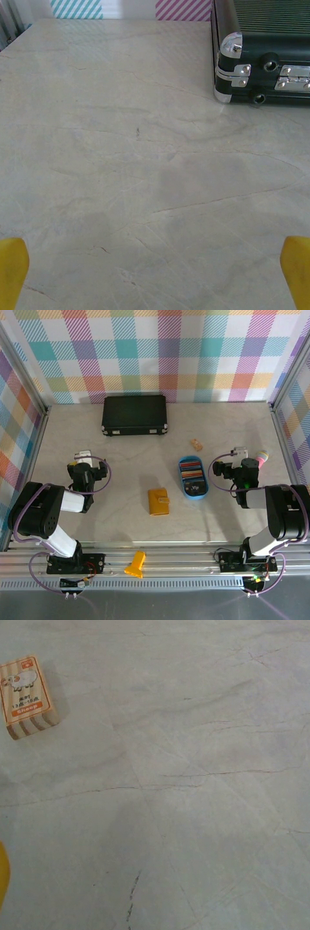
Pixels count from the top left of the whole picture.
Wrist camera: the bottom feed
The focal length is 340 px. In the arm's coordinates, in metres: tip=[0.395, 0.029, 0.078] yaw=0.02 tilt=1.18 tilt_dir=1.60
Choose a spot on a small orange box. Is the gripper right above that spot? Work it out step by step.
Small orange box: pixel (26, 698)
Where the gripper would land: (180, 916)
Gap right in the image ~ -0.094 m
Gap up in the image ~ 0.119 m
Image right, in the arm's axes = (cos(yaw), sin(yaw)) = (cos(0.02), sin(0.02)) = (1.000, 0.020)
Image up, in the arm's axes = (-sin(yaw), cos(yaw)) = (-0.020, 1.000)
Move = gap right * image right + gap up * image up = -0.094 * (1.000, 0.020) + 0.119 * (-0.020, 1.000) = (-0.096, 0.117) m
Goal = tip + move = (0.395, 0.029) + (-0.096, 0.117) = (0.299, 0.146) m
Distance to move = sqrt((-0.096)**2 + 0.117**2) = 0.151 m
Lined up (within 0.02 m)? 0.151 >= 0.02, so no
